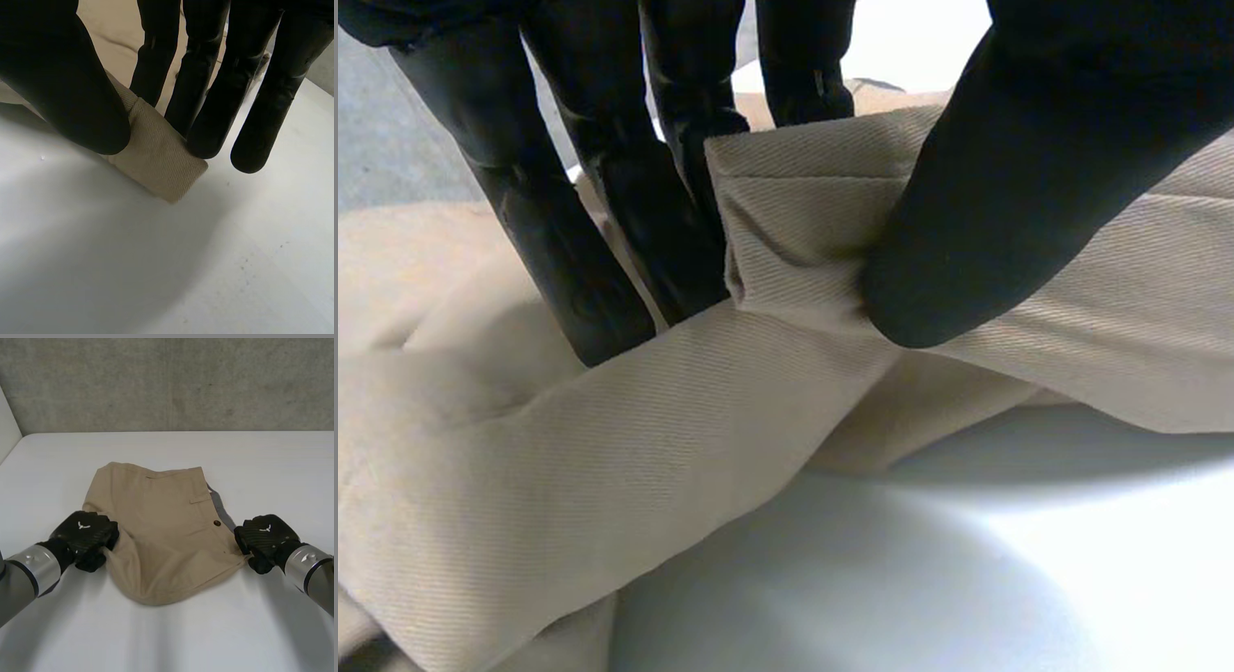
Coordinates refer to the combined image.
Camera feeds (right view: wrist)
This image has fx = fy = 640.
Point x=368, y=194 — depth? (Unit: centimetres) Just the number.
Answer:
57.9
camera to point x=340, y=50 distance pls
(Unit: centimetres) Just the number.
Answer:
55.0
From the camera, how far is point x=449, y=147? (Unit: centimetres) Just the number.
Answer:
61.8
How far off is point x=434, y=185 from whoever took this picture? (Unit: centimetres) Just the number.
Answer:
61.4
